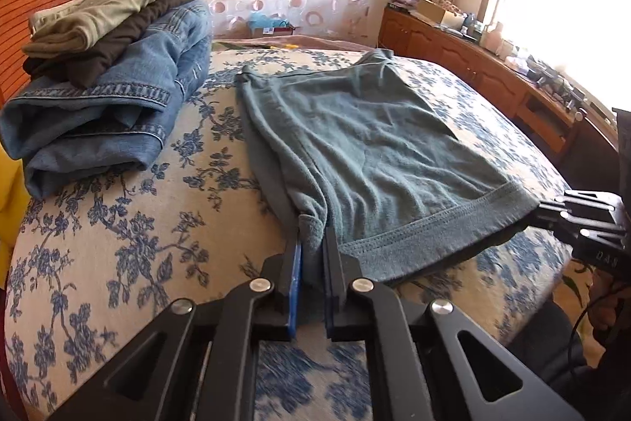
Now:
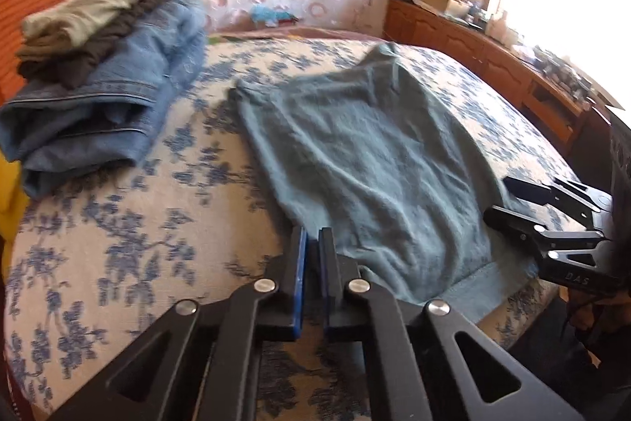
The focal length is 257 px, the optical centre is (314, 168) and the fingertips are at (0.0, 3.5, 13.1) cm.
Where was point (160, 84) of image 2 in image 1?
[173, 89]
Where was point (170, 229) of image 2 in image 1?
[182, 232]
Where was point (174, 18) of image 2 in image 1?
[184, 24]
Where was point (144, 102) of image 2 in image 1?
[157, 106]
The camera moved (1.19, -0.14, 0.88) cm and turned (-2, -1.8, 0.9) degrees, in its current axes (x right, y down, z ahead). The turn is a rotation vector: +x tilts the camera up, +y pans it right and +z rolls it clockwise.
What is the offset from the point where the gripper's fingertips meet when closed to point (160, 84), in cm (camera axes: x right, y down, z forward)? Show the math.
In image 1: (173, 89)
Lens distortion: too large to triangulate
Depth ~ 16.6 cm
Right of the camera ~ -12.0 cm
Down from the camera ~ -6.6 cm
Offset = (right, down, depth) - fingertips = (-12.0, -6.6, 16.6) - (0.0, 3.5, 13.1) = (-12.0, -10.1, 3.5) cm
Would closing now pinch that exact spot? no
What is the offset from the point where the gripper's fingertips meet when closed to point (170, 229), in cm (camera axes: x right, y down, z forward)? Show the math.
In image 1: (182, 232)
Lens distortion: too large to triangulate
Depth ~ 14.2 cm
Right of the camera ~ -9.2 cm
Down from the camera ~ 3.9 cm
Offset = (right, down, depth) - fingertips = (-9.2, 3.9, 14.2) - (0.0, 3.5, 13.1) = (-9.2, 0.4, 1.1) cm
Would closing now pinch that exact spot? no
